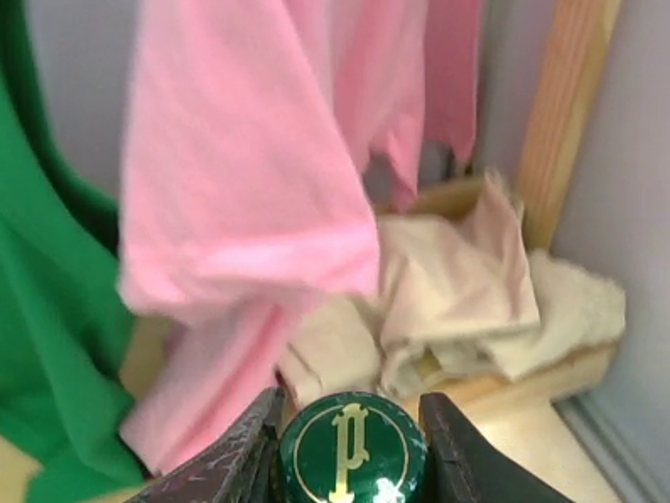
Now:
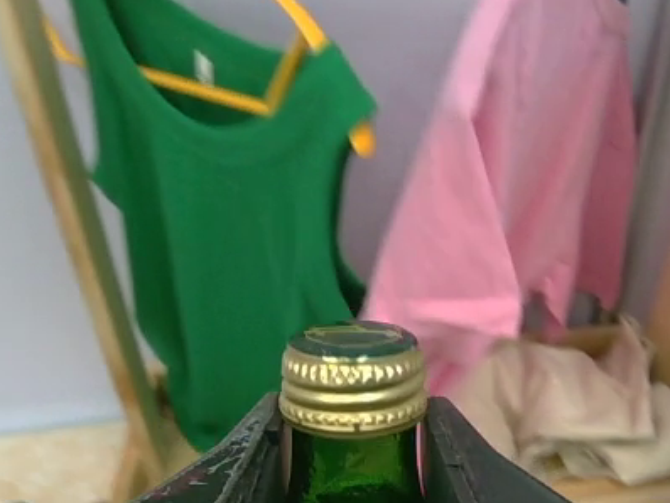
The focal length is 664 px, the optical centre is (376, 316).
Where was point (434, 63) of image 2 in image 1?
out of view
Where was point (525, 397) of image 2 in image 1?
[383, 290]
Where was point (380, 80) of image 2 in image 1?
out of view
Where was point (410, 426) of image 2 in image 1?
moved
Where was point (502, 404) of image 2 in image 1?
[355, 300]
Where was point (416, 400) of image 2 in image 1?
moved
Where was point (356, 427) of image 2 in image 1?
moved
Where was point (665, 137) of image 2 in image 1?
out of view
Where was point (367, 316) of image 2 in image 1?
[126, 273]
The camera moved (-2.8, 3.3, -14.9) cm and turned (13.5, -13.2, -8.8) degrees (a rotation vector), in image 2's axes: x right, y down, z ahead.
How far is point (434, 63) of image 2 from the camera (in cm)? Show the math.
In image 1: out of view, so can't triangulate
Depth: about 62.2 cm
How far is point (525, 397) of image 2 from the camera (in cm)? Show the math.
In image 1: (383, 290)
Lens distortion: small
Without the rotation = (383, 290) rotated by (-13.5, 13.2, 8.8) degrees = (533, 464)
Disparity in y = 464 - 397 = 67 px
Pixels from centre = 464 - 316 = 148 px
Depth = (focal length * move down - pixels from centre * move ahead) / disparity = (664 * 3.3 - 148 * (-14.9)) / 67 = (2191.2 - (-2205.2)) / 67 = 4396.4 / 67 = 65.6 cm
